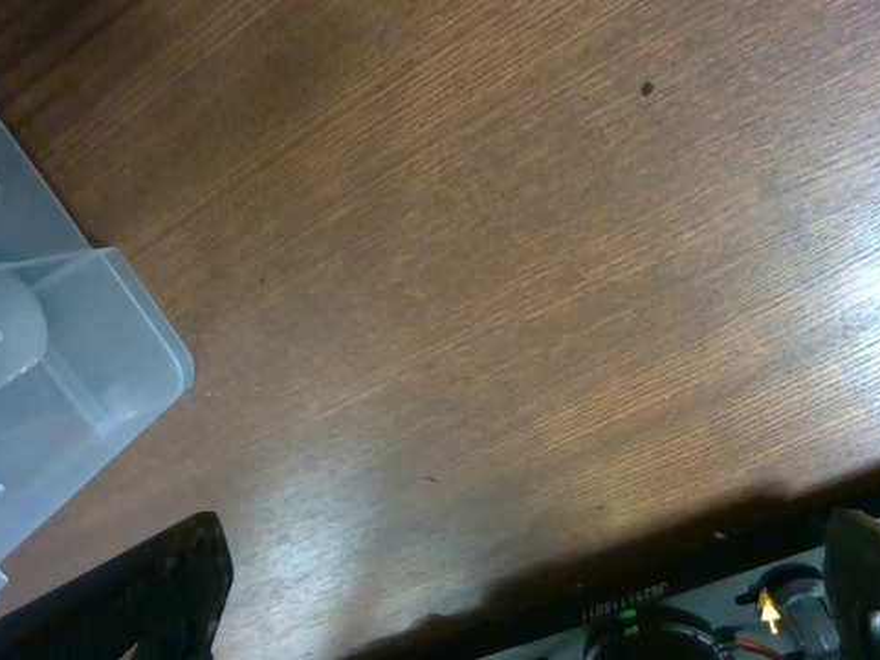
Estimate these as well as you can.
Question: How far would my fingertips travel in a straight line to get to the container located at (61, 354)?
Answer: Around 298mm.

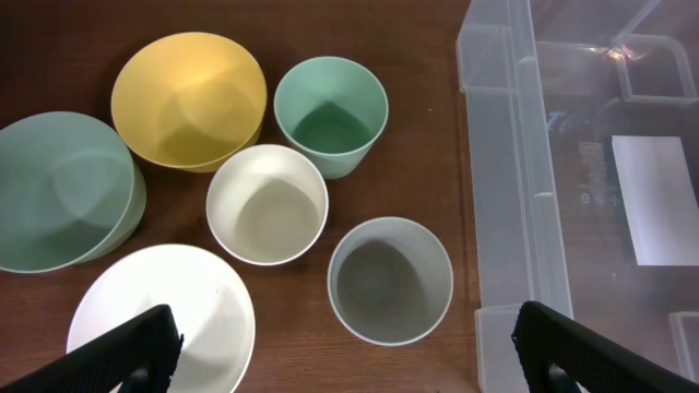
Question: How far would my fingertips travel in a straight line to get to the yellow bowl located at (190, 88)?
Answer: Around 307mm.

